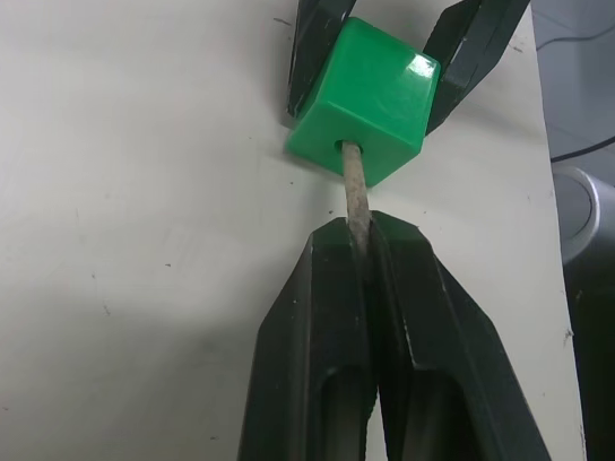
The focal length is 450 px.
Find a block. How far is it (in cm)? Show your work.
Position in the image: (372, 93)
Opposite edges: (316, 81), (423, 135)
Apparent span = √((423 − 316)² + (135 − 81)²) = 120 px
Real span ≈ 3.0 cm
Depth = focal length × real span ÷ apparent span = 450 × 3.0 ÷ 120 = 11.2 cm
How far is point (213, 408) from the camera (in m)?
0.094
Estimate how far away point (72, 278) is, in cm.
9.7
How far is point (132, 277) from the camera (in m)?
0.100
